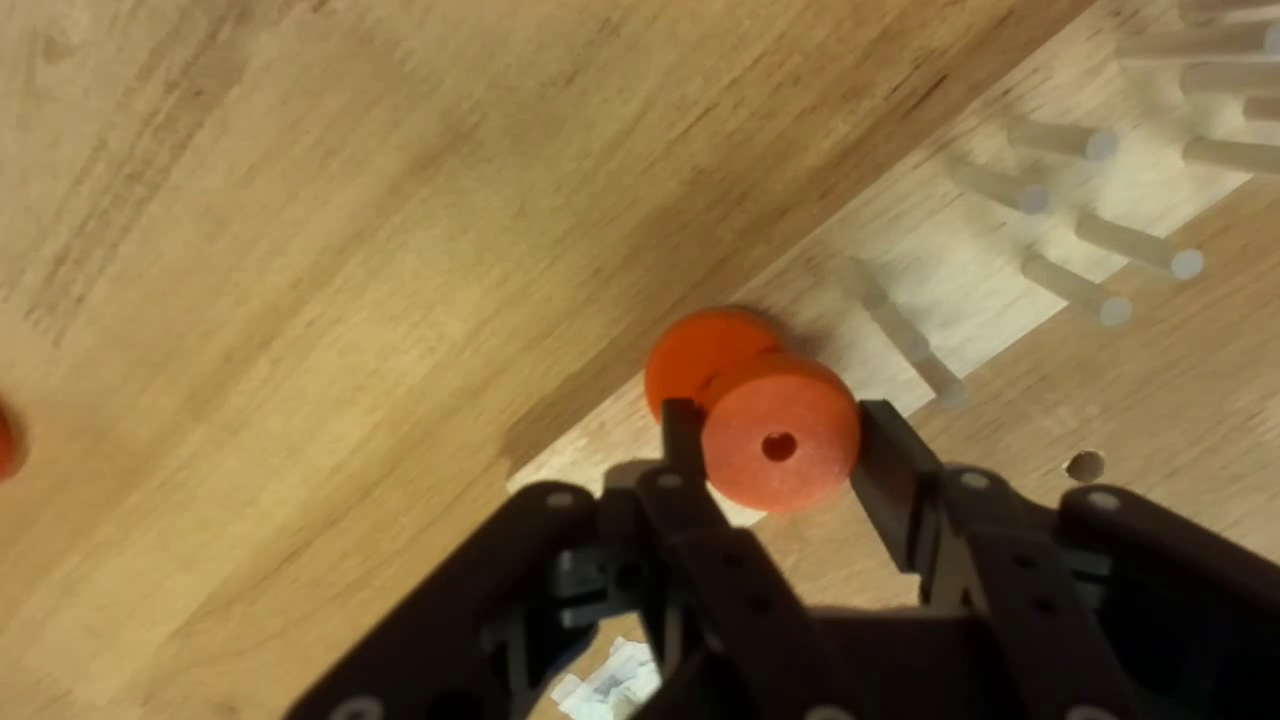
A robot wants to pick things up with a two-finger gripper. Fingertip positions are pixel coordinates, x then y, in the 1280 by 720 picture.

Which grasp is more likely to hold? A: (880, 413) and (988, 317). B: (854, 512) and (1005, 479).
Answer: A

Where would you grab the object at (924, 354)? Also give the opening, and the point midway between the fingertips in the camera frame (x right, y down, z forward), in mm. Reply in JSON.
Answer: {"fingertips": [[862, 384], [964, 306]], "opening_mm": 29, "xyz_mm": [64, -4, 174]}

